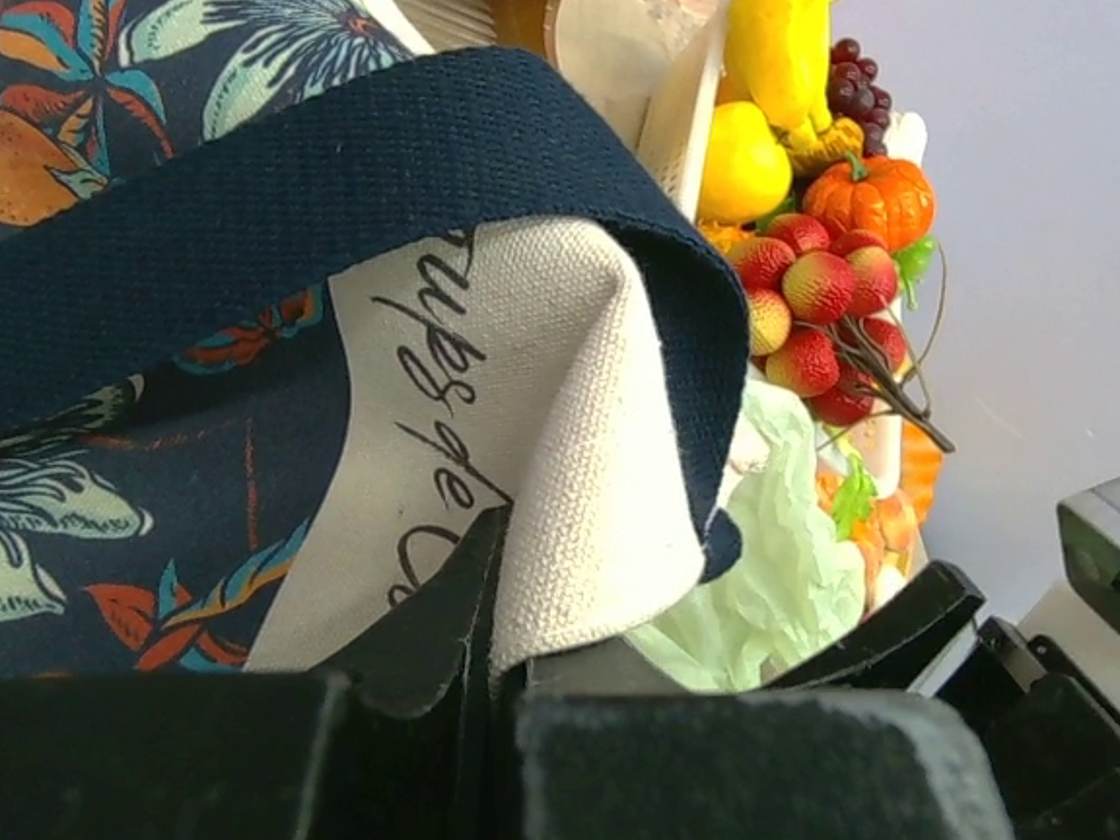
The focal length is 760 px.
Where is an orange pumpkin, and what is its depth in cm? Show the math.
Pixel: (879, 193)
Opposite edges: (813, 183), (932, 215)
Size in pixels = sqrt((932 - 813)^2 + (215 - 183)^2) = 123 px
Physical size: about 7.6 cm
Depth = focal length * physical size / size in pixels = 760 * 7.6 / 123 = 47.0 cm
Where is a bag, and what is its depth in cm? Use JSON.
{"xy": [325, 391], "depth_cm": 15.3}
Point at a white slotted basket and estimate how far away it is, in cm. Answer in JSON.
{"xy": [671, 144], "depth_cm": 48.7}
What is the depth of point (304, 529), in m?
0.160
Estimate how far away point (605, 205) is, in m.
0.125
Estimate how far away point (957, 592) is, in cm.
25.6
